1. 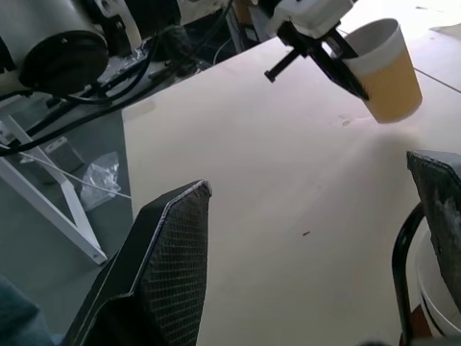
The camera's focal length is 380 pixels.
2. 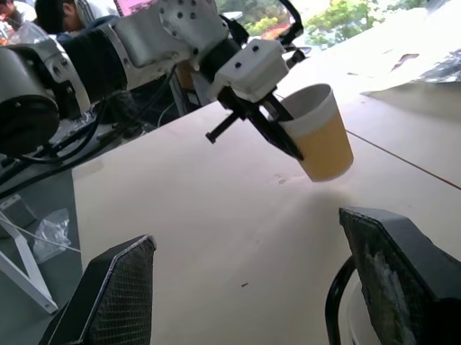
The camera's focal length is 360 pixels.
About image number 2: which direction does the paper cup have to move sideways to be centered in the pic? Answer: Left.
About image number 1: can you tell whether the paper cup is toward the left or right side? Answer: Right.
